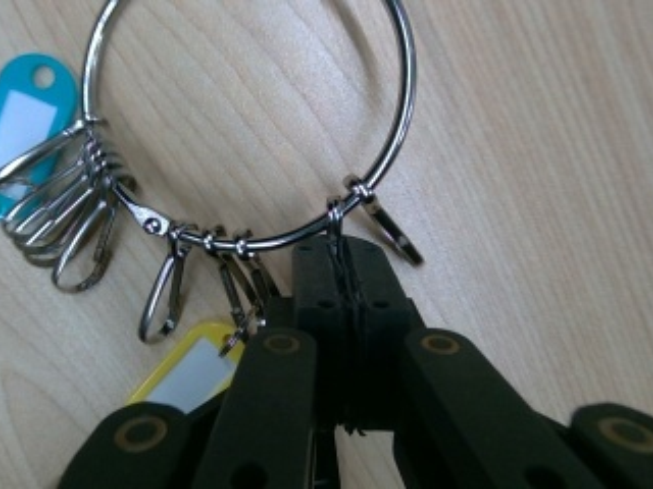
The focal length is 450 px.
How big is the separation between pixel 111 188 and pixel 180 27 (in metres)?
0.05

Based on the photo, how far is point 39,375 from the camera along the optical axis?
12.6cm

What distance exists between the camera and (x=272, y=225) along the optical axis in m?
0.13

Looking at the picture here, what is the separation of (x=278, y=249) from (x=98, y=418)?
75 mm

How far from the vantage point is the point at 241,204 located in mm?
126

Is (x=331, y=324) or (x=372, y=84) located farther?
(x=372, y=84)

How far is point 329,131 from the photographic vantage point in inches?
4.98

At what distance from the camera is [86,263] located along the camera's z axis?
0.405 ft

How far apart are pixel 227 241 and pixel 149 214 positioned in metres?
0.02

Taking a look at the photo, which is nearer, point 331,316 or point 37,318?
point 331,316

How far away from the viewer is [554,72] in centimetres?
13.1

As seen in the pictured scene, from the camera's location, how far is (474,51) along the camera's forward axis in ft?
0.42

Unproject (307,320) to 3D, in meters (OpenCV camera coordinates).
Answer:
(-0.004, 0.014, 0.079)

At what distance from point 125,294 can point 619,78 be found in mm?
156

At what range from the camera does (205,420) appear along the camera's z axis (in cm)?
6.1

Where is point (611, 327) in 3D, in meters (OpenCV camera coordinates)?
(0.087, 0.025, 0.142)

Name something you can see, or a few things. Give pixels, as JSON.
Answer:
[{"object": "key ring", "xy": [258, 123]}]
